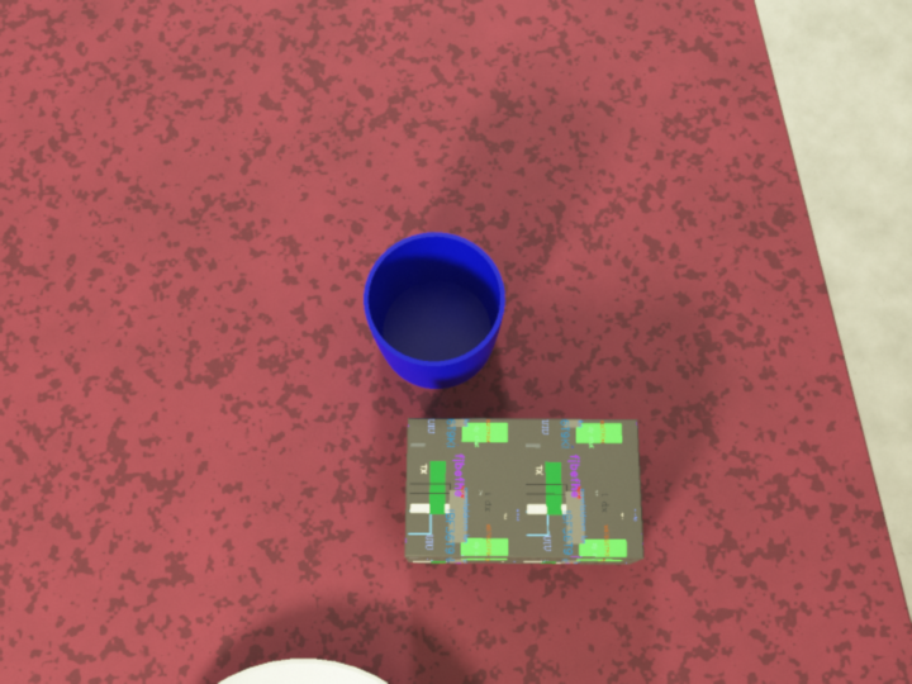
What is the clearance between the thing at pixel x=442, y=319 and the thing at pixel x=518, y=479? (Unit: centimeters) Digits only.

2.3

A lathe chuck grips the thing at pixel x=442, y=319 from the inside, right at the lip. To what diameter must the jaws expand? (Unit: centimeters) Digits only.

6.8

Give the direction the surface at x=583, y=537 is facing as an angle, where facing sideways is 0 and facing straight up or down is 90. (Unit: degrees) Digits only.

90

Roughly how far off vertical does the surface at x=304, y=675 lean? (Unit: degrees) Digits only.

50

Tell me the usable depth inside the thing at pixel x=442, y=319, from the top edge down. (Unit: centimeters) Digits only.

5.9

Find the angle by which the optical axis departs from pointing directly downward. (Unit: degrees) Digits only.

17

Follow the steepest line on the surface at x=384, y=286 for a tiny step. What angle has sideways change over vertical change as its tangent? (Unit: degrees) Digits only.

3

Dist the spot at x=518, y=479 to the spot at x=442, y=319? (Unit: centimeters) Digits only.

11.4

